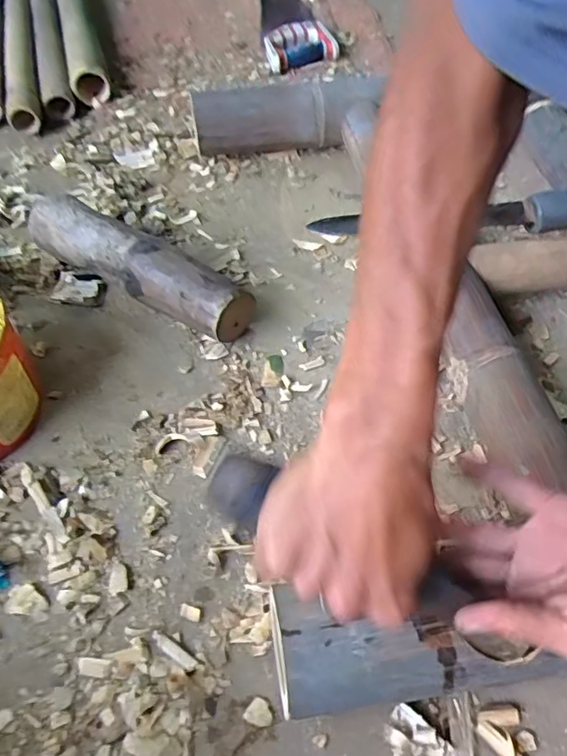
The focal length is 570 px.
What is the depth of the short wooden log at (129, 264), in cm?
59.0
